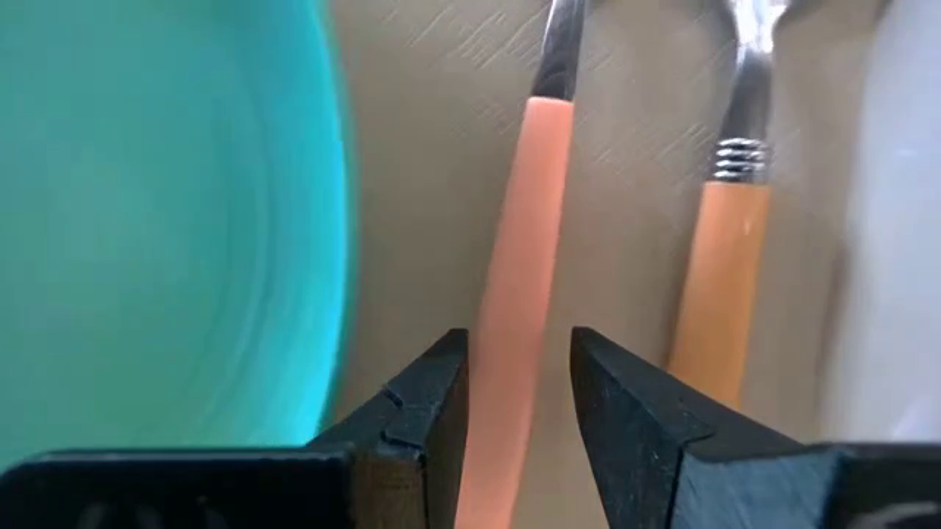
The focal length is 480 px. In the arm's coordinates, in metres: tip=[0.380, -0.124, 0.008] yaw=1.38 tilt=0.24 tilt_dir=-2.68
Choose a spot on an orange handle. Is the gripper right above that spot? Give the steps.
Orange handle: pixel (518, 252)
Where the gripper would land: (524, 340)
Gap right in the image ≈ -0.002 m
Gap up in the image ≈ 0.021 m
Image right, in the arm's axes = (cos(yaw), sin(yaw)) = (cos(1.38), sin(1.38)) = (0.190, 0.982)
Image up, in the arm's axes = (-sin(yaw), cos(yaw)) = (-0.982, 0.190)
Move = gap right · image right + gap up · image up = -0.002 · (0.190, 0.982) + 0.021 · (-0.982, 0.190) = (-0.021, 0.002) m
New position = tip + move = (0.380, -0.124) + (-0.021, 0.002) = (0.359, -0.122) m
Distance to move = √((-0.021)² + 0.002²) = 0.021 m
Lined up (within 0.02 m)? 0.021 ≥ 0.02, so no
